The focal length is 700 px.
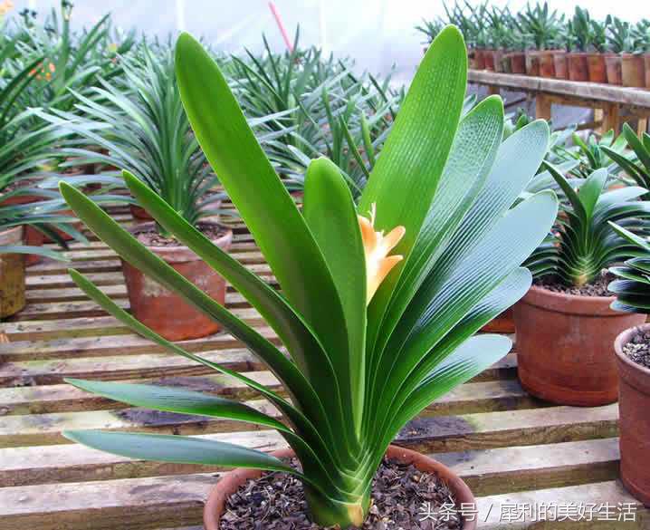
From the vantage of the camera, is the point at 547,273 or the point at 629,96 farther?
the point at 629,96

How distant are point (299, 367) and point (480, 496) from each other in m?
0.46

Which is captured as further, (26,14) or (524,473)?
(26,14)

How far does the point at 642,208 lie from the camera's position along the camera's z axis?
1.08 m

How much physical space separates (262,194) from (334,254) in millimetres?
75

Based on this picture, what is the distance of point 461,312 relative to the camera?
2.07 ft

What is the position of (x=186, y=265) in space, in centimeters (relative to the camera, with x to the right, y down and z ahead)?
(-27, 0, 138)

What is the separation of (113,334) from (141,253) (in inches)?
40.0

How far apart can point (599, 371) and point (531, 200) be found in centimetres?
54

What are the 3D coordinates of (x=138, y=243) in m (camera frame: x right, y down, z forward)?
(-0.13, -0.01, 0.48)

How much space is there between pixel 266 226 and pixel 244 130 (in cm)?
7

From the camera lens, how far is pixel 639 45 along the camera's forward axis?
3107 millimetres

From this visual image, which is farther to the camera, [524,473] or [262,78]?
[262,78]

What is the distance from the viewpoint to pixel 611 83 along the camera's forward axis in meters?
3.33

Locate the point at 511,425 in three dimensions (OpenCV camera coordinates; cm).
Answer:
(30, 25, 110)

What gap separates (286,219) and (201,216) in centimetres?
112

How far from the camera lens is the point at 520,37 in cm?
429

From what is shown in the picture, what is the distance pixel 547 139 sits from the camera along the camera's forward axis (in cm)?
66

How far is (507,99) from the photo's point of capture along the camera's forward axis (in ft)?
19.1

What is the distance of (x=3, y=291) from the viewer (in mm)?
1481

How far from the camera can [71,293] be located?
1.65m

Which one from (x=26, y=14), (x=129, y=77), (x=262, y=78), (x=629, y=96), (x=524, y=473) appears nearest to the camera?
(x=524, y=473)

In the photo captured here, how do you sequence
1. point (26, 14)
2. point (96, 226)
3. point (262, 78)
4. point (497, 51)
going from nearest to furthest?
point (96, 226) < point (262, 78) < point (26, 14) < point (497, 51)
